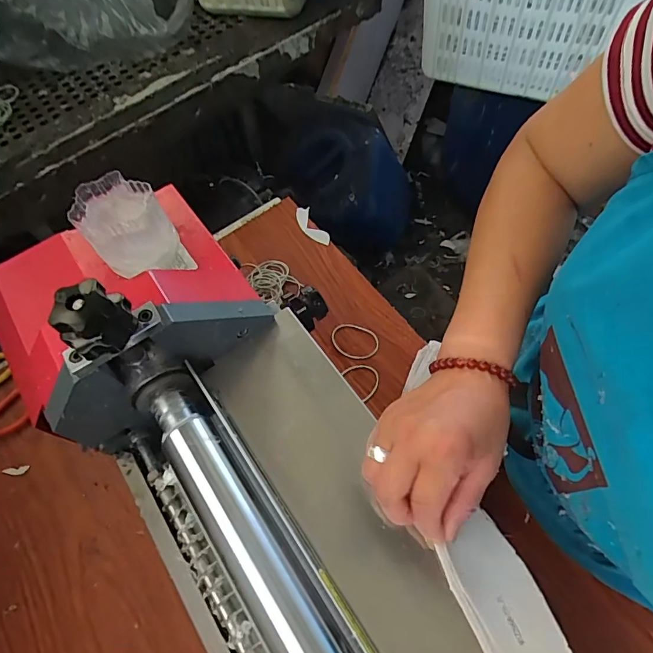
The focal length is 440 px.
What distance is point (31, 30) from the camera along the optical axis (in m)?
0.73

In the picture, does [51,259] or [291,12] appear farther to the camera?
[291,12]

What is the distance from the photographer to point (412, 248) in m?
1.55

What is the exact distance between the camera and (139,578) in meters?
0.49

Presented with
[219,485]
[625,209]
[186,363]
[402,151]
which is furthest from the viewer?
[402,151]

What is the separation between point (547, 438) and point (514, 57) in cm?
96.7

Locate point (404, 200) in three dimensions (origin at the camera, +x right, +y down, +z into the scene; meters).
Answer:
(0.247, -0.402, 1.412)

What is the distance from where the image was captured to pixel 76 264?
0.46 meters

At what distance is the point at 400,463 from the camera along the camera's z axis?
293 mm

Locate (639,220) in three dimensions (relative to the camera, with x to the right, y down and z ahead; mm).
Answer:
(159, -54, 225)

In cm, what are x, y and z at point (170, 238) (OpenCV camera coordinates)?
(-15.9, -9.0, 45.4)

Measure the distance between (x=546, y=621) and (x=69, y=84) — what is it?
0.98 metres

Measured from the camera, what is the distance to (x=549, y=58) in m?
0.94

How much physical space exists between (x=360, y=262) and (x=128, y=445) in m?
1.13

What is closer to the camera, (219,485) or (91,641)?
(219,485)

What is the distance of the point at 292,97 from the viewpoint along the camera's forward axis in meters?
1.14

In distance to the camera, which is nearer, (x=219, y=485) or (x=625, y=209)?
(x=625, y=209)

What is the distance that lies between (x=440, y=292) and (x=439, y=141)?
27.85 inches

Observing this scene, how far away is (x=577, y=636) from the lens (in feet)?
1.49

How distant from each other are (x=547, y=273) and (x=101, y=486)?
1.791 ft

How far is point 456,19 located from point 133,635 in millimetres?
1194

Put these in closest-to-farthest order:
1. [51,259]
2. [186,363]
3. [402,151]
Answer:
[186,363] < [51,259] < [402,151]

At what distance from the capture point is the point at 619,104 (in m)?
0.28
